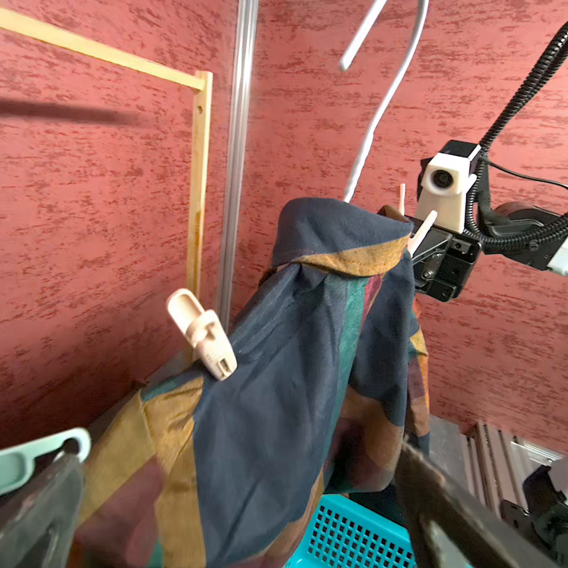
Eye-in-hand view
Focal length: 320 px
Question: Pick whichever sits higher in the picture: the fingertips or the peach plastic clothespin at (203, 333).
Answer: the peach plastic clothespin at (203, 333)

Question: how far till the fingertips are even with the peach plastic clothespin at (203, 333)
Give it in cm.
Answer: approximately 6.7 centimeters

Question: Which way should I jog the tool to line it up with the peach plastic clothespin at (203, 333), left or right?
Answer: left

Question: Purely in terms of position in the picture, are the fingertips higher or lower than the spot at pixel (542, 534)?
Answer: higher

